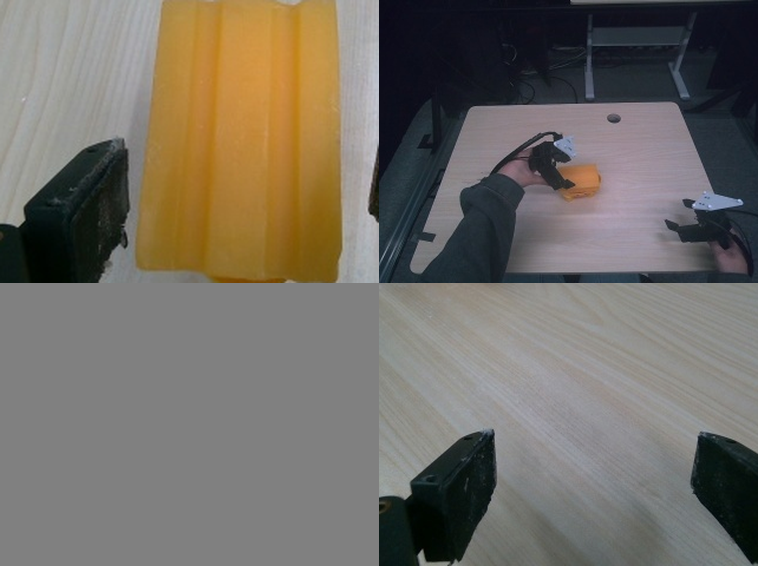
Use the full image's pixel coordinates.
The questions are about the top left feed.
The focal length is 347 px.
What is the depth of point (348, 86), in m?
0.216
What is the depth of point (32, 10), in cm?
24.7
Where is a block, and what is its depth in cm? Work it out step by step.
Location: (244, 139)
Opposite edges: (147, 146), (339, 146)
Size in pixels = 339 - 147 = 192 px
Real size ~ 6.9 cm
Distance = focal length * real size / size in pixels = 347 * 6.9 / 192 = 12.5 cm
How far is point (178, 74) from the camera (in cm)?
13.2
